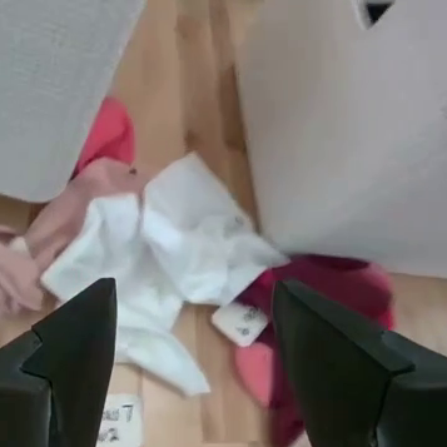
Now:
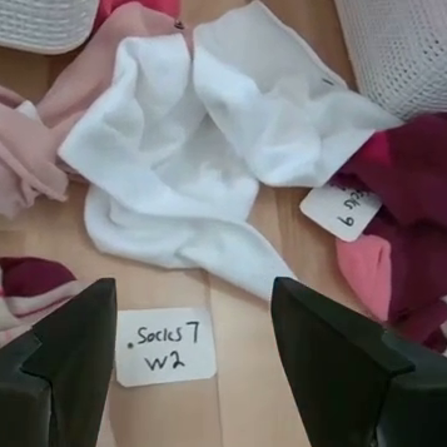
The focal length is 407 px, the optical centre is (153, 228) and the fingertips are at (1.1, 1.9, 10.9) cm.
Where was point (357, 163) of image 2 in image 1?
[253, 290]
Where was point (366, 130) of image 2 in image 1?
[260, 266]
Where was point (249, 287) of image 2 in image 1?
[171, 380]
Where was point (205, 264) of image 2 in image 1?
[140, 362]
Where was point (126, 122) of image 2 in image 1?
[92, 257]
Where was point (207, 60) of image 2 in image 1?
[152, 215]
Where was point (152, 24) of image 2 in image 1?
[113, 177]
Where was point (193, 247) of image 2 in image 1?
[133, 348]
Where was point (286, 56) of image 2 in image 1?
[210, 200]
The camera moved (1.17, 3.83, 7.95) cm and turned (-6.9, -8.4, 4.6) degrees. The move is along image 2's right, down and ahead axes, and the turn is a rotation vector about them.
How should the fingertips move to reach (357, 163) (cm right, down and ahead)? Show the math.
Same point in image 1: (253, 290)
Lens distortion: small
Corrected for the turn = (253, 290) rotated by (6.9, 8.4, -4.6) degrees = (321, 231)
Parallax in y = 231 − 163 = 68 px
Pixels from centre = 231 − 228 = 3 px
Depth = (focal length × move down − pixels from centre × move ahead) ÷ parallax = (407 × 3.83 − 3 × 7.95) ÷ 68 = (1558.81 − 23.85) ÷ 68 = 1534.96 ÷ 68 = 22.6 cm
Right of the camera = (x − centre x) × depth ÷ focal length = (357 − 153) × 22.6 ÷ 407 = 11.3 cm
Down from the camera = (y − centre y) × depth ÷ focal length = (163 − 228) × 22.6 ÷ 407 = -3.6 cm
Offset = (right, down, depth) − fingertips = (11.3, -3.6, 22.6) − (1.1, 1.9, 10.9) = (10.2, -5.5, 11.7) cm
Between the fingers? no
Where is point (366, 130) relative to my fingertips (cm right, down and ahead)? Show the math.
Same point in image 1: (260, 266)
Lens distortion: small
Corrected for the turn = (260, 266) rotated by (6.9, 8.4, -4.6) degrees = (327, 206)
Parallax in y = 206 − 130 = 76 px
Pixels from centre = 206 − 228 = -22 px
Depth = (focal length × move down − pixels from centre × move ahead) ÷ parallax = (407 × 3.83 − (-22) × 7.95) ÷ 76 = (1558.81 − (-174.9)) ÷ 76 = 1733.71 ÷ 76 = 22.8 cm
Right of the camera = (x − centre x) × depth ÷ focal length = (366 − 153) × 22.8 ÷ 407 = 11.9 cm
Down from the camera = (y − centre y) × depth ÷ focal length = (130 − 228) × 22.8 ÷ 407 = -5.5 cm
Offset = (right, down, depth) − fingertips = (11.9, -5.5, 22.8) − (1.1, 1.9, 10.9) = (10.8, -7.4, 11.9) cm
Between the fingers? no
